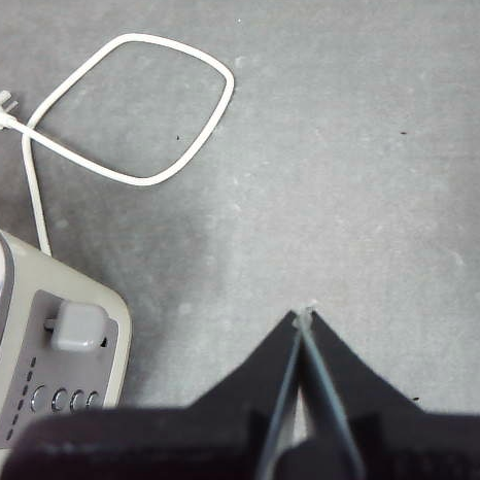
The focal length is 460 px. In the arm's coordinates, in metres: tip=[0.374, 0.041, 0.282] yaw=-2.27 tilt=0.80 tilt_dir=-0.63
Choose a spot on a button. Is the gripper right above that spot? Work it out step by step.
Button: pixel (39, 397)
Spot straight below the gripper: (326, 400)
Gap right in the picture: about -0.161 m
Gap up in the picture: about -0.010 m
Picture right, in the arm's axes = (cos(yaw), sin(yaw)) = (cos(-2.27), sin(-2.27)) = (-0.644, -0.765)
Picture up, in the arm's axes = (-sin(yaw), cos(yaw)) = (0.765, -0.644)
Move = gap right * picture right + gap up * picture up = -0.161 * (-0.644, -0.765) + (-0.010) * (0.765, -0.644) = (0.096, 0.130) m
Goal = tip + move = (0.374, 0.041) + (0.096, 0.130) = (0.470, 0.171) m
Distance to move = sqrt(0.096^2 + 0.130^2) = 0.162 m
Lined up (within 0.02 m)? 0.162 >= 0.02, so no
